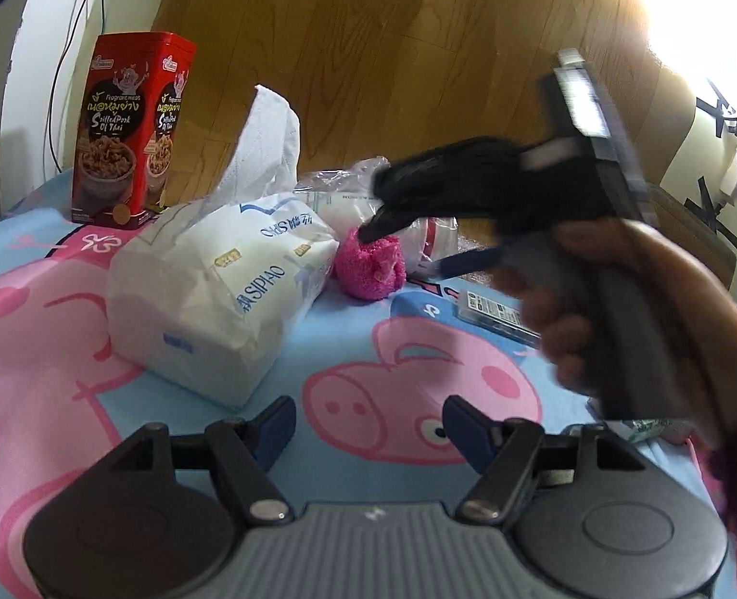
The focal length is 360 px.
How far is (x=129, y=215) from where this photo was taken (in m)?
0.278

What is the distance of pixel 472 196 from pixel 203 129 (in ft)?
1.252

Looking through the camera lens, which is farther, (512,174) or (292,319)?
(292,319)

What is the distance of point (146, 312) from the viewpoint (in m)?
0.138

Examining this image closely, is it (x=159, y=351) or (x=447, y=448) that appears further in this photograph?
(x=447, y=448)

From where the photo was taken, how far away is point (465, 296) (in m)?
0.344

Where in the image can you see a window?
(703,61)

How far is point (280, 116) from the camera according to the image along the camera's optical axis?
157 mm

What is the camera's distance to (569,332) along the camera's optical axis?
0.466 ft

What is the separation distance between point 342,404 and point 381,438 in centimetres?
2.8

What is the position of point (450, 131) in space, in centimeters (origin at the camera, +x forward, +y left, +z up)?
(39.2, -9.7, 20.5)

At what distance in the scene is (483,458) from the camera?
105 mm

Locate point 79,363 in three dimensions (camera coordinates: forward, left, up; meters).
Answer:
(0.136, 0.148, -0.030)

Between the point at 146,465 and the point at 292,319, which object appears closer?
the point at 146,465

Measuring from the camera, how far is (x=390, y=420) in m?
0.182

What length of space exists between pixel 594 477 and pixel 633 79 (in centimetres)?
51.8

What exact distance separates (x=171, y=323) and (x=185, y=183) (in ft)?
1.070

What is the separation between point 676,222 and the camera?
1.279 feet
